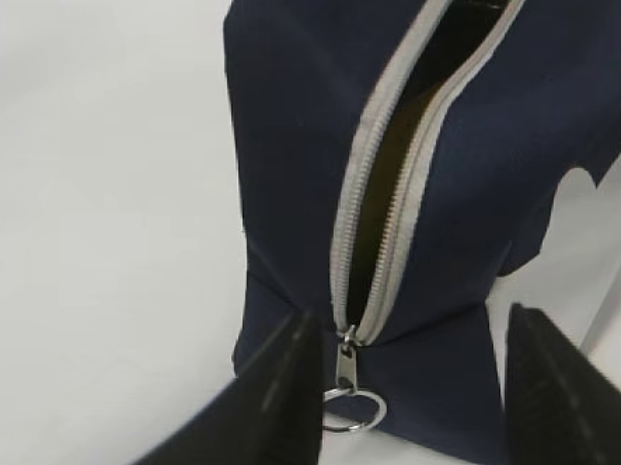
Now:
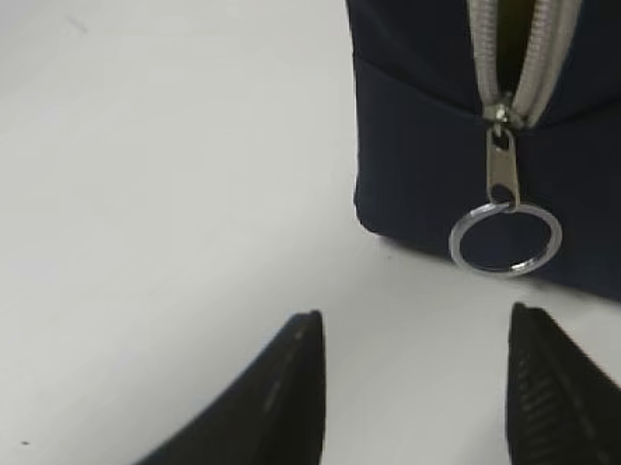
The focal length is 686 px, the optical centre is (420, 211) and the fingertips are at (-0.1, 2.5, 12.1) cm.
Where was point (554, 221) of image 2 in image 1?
[381, 401]
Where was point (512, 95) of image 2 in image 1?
[356, 327]
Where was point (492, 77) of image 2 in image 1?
[343, 311]
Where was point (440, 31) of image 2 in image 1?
[311, 280]
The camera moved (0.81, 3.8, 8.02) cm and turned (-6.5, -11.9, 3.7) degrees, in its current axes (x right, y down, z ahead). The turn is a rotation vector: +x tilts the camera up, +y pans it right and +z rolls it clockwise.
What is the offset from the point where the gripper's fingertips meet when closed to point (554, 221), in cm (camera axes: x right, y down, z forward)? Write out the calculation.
In image 1: (381, 401)
Lens distortion: small
Corrected for the turn = (381, 401) rotated by (6.5, 11.9, -3.7) degrees = (533, 318)
Shift in y = 318 − 221 = 97 px
Pixels from centre = 318 − 211 = 107 px
Depth = (focal length × move down − pixels from centre × move ahead) / shift = (686 × 3.8 − 107 × 8.02) / 97 = (2606.8 − 858.14) / 97 = 1748.66 / 97 = 18.0 cm
Right of the camera = (x − centre x) × depth / focal length = (554 − 420) × 18.0 / 686 = 3.5 cm
Down from the camera = (y − centre y) × depth / focal length = (221 − 211) × 18.0 / 686 = 0.3 cm
From the fingertips = (right, down, depth) − fingertips = (3.5, 0.3, 18.0) − (-0.1, 2.5, 12.1) = (3.6, -2.2, 5.9) cm
Between the fingers? no
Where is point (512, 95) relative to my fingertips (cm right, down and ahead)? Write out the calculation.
In image 1: (356, 327)
Lens distortion: small
Corrected for the turn = (356, 327) rotated by (6.5, 11.9, -3.7) degrees = (504, 247)
Shift in y = 247 − 95 = 152 px
Pixels from centre = 247 − 211 = 36 px
Depth = (focal length × move down − pixels from centre × move ahead) / shift = (686 × 3.8 − 36 × 8.02) / 152 = (2606.8 − 288.72) / 152 = 2318.08 / 152 = 15.3 cm
Right of the camera = (x − centre x) × depth / focal length = (512 − 420) × 15.3 / 686 = 2.1 cm
Down from the camera = (y − centre y) × depth / focal length = (95 − 211) × 15.3 / 686 = -2.6 cm
From the fingertips = (right, down, depth) − fingertips = (2.1, -2.6, 15.3) − (-0.1, 2.5, 12.1) = (2.2, -5.1, 3.2) cm
Between the fingers? no
